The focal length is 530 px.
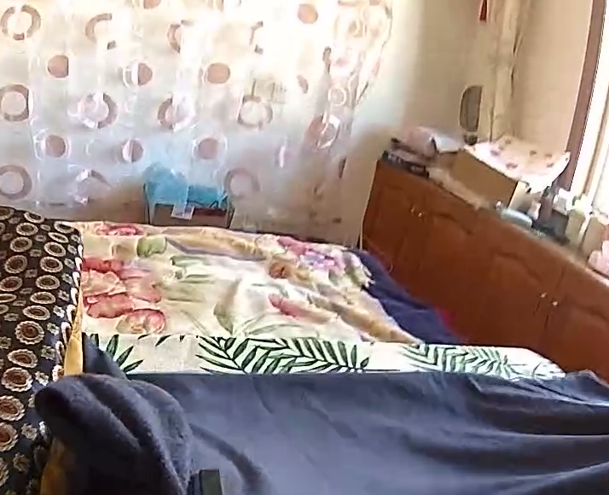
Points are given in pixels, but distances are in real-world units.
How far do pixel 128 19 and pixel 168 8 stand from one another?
15.2 centimetres

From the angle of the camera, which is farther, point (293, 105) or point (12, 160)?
point (293, 105)

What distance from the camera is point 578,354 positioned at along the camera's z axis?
4.600ft

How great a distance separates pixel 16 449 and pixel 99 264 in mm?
995

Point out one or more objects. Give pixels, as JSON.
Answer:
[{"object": "navy garment", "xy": [431, 466]}]

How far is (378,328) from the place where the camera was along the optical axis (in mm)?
1185

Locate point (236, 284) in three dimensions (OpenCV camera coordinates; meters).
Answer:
(-0.152, 0.083, 1.181)

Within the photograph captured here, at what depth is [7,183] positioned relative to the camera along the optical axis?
5.721ft

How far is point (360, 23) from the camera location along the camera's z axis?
2.094 m

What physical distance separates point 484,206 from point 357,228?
2.350ft

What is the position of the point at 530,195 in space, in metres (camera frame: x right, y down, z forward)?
(0.831, -0.223, 1.816)

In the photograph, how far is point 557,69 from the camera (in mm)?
1946

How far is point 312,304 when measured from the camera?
1.195 meters

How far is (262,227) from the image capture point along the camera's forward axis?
221.6 cm

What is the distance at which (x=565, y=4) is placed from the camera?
73.89 inches

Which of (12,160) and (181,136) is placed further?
(181,136)

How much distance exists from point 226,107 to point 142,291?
3.815 feet

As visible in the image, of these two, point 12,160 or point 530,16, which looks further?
point 530,16
